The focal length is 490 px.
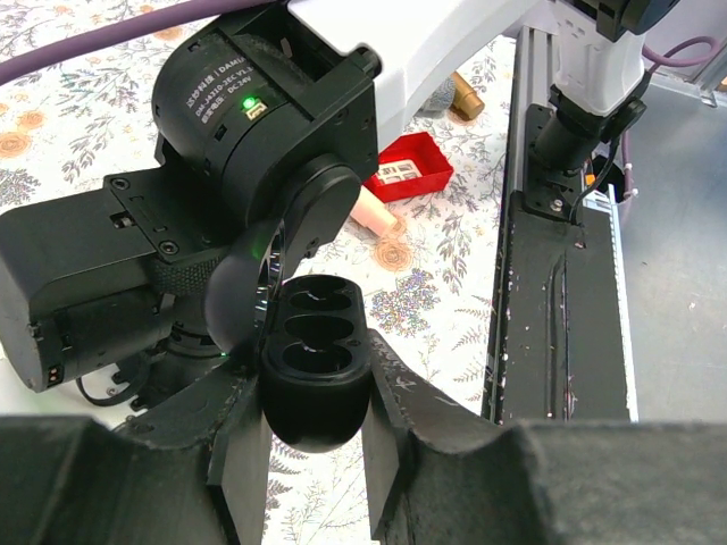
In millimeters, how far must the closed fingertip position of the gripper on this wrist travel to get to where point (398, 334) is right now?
314

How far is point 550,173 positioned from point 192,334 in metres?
0.513

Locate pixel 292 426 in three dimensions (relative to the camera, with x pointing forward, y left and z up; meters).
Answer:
(0.073, 0.011, -0.023)

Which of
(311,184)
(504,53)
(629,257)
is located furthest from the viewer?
(504,53)

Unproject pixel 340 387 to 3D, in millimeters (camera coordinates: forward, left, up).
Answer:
(94, 5, -22)

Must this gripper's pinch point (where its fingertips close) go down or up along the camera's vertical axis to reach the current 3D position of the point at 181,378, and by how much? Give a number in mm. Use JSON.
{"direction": "down", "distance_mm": 37}

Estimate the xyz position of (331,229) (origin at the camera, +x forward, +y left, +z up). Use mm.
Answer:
(196, 13, 17)

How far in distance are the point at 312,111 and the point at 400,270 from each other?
1.120ft

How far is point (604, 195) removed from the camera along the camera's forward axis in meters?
0.627

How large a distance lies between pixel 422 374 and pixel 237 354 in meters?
0.354

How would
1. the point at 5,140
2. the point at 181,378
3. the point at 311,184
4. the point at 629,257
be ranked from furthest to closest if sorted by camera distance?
the point at 629,257 → the point at 5,140 → the point at 181,378 → the point at 311,184

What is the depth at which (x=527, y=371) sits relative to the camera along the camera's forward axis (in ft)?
1.526

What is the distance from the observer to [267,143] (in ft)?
0.534

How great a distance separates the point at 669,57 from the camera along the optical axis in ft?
2.656

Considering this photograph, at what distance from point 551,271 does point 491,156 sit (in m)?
0.174

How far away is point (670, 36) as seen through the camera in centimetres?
79.4

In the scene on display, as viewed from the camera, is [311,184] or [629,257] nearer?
[311,184]

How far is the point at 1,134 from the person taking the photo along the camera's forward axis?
47.9 centimetres

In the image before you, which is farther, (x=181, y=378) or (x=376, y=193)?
(x=376, y=193)

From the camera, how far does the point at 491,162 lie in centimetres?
61.8

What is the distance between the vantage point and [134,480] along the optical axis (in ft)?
0.099

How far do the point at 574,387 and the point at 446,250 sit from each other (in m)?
0.179

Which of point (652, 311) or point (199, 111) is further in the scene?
point (652, 311)

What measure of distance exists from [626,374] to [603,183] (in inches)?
10.52

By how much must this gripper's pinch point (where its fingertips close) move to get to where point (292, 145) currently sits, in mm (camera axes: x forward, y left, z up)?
(13, 9, 62)

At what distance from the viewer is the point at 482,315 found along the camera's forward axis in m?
0.490

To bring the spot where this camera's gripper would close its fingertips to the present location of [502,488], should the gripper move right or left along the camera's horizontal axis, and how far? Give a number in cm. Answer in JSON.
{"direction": "right", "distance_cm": 2.3}
